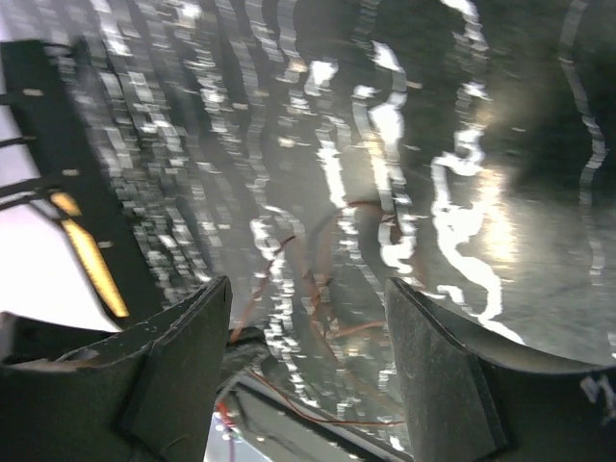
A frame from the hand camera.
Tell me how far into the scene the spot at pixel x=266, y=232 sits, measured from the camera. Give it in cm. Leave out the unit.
30.7

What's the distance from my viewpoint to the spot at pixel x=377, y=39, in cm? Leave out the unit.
17.4

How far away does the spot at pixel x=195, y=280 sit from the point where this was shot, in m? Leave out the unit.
0.463

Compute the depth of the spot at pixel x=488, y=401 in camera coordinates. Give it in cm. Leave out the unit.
6.2

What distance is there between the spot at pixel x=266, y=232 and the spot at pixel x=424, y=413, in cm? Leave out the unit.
22.6

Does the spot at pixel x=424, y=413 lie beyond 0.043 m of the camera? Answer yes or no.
Yes

